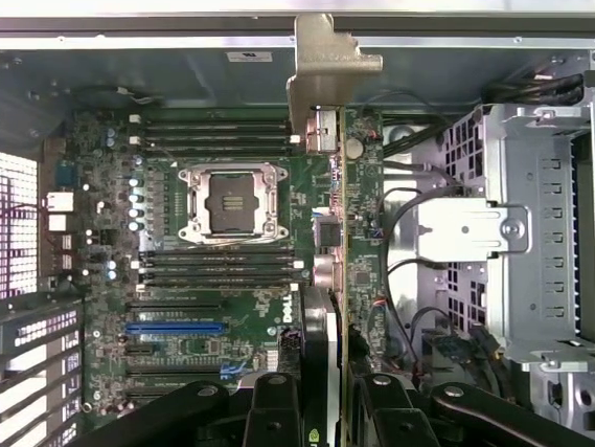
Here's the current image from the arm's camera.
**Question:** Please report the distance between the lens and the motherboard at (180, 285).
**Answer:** About 387 mm.

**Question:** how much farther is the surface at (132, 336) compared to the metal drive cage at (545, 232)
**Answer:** About 77 mm.

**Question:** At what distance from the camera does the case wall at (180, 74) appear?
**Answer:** About 309 mm.

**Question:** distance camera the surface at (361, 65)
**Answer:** About 121 mm.

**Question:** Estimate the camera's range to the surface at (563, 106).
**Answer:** About 283 mm.

